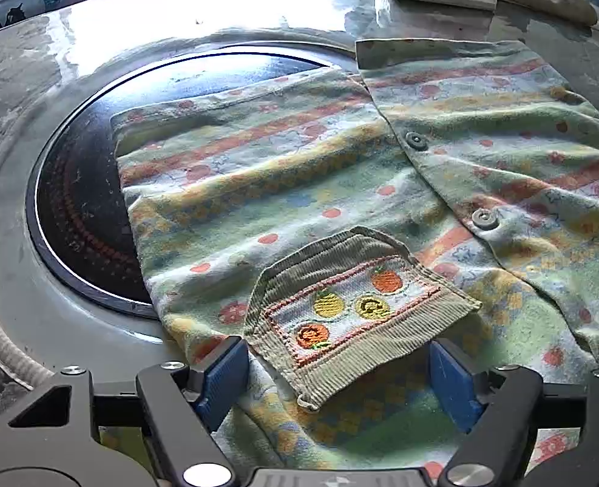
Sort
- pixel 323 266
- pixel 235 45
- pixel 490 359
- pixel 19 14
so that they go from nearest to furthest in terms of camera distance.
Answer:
pixel 490 359 → pixel 323 266 → pixel 235 45 → pixel 19 14

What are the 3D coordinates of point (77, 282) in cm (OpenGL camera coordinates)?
(-10.6, -1.9, -19.6)

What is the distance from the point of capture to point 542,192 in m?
0.219

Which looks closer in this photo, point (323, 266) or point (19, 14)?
point (323, 266)

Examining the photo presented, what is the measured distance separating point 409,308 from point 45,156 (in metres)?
0.238

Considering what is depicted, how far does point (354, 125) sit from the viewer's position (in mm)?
263

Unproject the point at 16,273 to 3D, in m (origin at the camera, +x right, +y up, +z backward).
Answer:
(-0.145, -0.016, -0.197)

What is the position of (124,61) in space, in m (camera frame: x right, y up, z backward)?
(-0.146, 0.147, -0.329)

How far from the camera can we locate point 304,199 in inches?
8.89

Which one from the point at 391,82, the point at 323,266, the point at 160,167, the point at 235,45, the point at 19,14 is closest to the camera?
the point at 323,266

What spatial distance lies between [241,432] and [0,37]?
19.75 inches

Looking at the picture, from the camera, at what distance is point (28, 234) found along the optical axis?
214 millimetres

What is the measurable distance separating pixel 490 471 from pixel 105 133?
281mm

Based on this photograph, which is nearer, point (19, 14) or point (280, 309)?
point (280, 309)

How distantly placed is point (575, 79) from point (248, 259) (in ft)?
1.097

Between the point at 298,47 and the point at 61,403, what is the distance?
0.322m

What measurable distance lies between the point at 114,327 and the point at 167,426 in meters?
0.119

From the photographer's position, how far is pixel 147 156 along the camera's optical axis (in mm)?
247

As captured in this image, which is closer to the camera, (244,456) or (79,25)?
(244,456)

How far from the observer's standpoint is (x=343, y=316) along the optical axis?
0.564 feet

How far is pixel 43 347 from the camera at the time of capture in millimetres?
172

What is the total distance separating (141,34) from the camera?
0.360 metres

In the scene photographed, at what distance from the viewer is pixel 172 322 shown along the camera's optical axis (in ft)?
0.567
